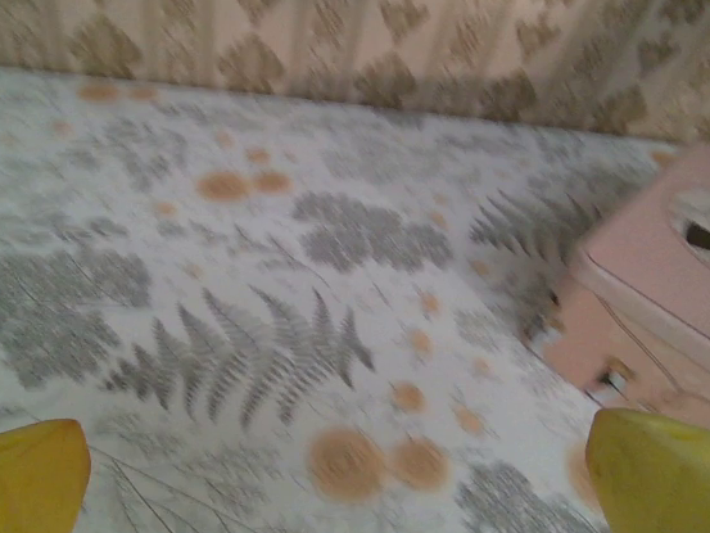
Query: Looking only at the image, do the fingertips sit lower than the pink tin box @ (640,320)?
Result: yes
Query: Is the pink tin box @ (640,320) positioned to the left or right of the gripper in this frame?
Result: right
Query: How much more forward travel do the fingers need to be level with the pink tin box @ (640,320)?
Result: 158 millimeters
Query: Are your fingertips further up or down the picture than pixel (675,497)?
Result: up
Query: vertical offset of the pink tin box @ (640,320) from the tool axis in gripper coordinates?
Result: down 76 millimeters
